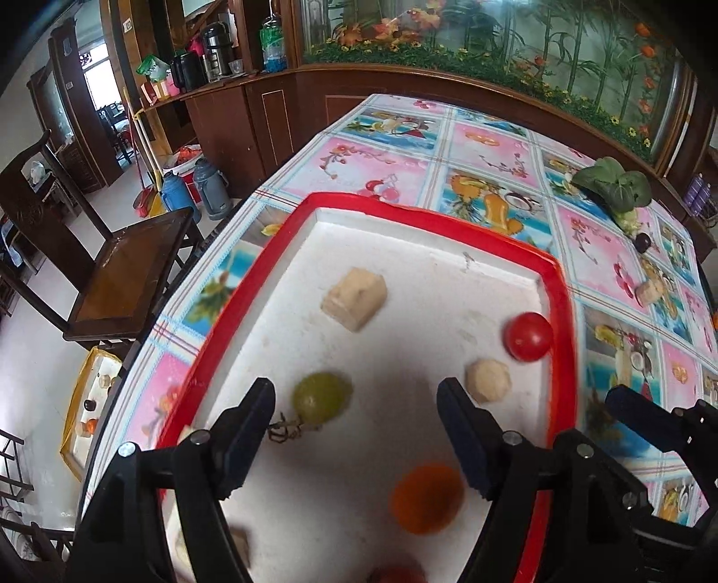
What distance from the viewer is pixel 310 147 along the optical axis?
0.905 feet

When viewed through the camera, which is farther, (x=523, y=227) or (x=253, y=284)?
(x=523, y=227)

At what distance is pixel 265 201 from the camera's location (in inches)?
8.71

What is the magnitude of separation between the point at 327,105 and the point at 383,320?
1.254 m

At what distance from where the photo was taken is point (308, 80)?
0.894m

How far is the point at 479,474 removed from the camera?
0.217 feet

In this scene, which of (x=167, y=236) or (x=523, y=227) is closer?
(x=523, y=227)

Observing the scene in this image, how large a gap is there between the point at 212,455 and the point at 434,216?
0.613 ft

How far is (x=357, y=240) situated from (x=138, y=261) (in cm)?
69.6

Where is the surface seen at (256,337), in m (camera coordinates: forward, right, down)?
(0.165, -0.062, 0.018)

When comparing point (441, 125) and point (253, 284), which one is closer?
point (253, 284)

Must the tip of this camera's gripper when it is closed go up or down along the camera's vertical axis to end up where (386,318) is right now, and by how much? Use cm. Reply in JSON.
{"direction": "up", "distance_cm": 2.9}

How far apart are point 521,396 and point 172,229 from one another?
82.6 cm

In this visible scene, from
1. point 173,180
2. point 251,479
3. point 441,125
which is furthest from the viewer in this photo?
point 173,180

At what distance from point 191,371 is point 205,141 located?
154.6 cm

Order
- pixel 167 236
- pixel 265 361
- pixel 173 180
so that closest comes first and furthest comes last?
pixel 265 361 < pixel 167 236 < pixel 173 180

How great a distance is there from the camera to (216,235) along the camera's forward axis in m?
0.204

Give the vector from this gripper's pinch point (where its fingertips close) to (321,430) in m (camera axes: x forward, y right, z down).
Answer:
(0.005, -0.018, 0.030)

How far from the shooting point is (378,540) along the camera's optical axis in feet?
0.336

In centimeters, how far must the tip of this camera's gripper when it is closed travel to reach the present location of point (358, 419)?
2.5

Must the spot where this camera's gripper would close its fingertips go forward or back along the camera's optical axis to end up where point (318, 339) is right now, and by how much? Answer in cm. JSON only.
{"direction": "forward", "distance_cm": 3.3}

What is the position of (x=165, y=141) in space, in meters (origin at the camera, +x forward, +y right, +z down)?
(1.234, -1.243, -1.098)

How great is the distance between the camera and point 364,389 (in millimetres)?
147

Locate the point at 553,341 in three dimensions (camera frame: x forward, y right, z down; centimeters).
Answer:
(13.6, 12.0, 1.9)

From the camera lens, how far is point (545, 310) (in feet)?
0.544

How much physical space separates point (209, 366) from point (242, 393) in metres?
0.026

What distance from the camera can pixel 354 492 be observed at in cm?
11.7
